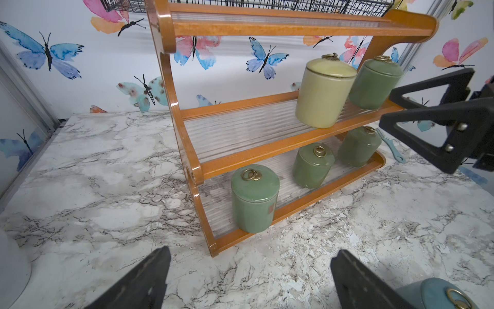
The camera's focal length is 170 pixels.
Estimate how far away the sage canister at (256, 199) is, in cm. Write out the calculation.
Physical span ~ 6.8 cm
Edge pixels: (232, 194), (275, 203)
Span in pixels = sqrt((275 - 232)**2 + (203 - 194)**2) = 44 px
Depth = focal length * physical span / span in pixels = 170 * 6.8 / 44 = 26.3 cm
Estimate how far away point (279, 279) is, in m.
0.284
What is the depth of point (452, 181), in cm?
48.8
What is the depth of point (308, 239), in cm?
33.3
